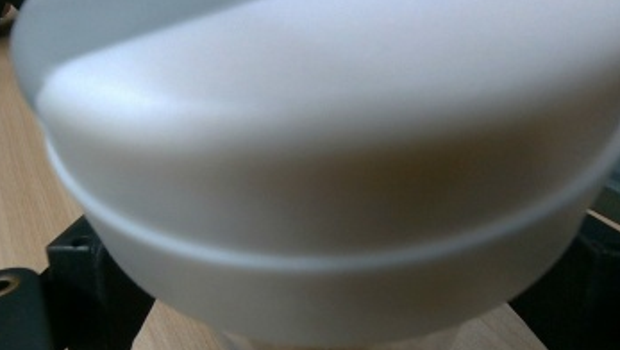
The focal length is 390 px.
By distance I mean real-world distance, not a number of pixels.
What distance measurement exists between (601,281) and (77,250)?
9.0cm

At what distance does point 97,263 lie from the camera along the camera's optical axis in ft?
0.213

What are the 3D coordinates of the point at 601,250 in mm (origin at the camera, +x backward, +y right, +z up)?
(-68, 49, -13)

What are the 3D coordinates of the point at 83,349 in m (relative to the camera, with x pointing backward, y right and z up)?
(-0.069, -0.042, -0.033)

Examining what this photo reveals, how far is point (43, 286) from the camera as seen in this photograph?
61 mm

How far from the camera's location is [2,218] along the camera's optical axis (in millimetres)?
177

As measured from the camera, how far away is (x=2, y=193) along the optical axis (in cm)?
18.8

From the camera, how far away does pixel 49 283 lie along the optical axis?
2.56 inches

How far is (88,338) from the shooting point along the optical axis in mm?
69

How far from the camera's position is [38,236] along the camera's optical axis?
167 mm

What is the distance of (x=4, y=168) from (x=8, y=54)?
0.159 metres

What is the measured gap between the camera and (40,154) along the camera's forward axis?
0.682 feet

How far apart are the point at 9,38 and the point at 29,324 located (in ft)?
1.243

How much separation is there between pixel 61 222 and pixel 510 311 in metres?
0.188

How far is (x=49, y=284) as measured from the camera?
0.065m

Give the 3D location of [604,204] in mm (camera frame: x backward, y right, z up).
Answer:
(-155, 112, -11)
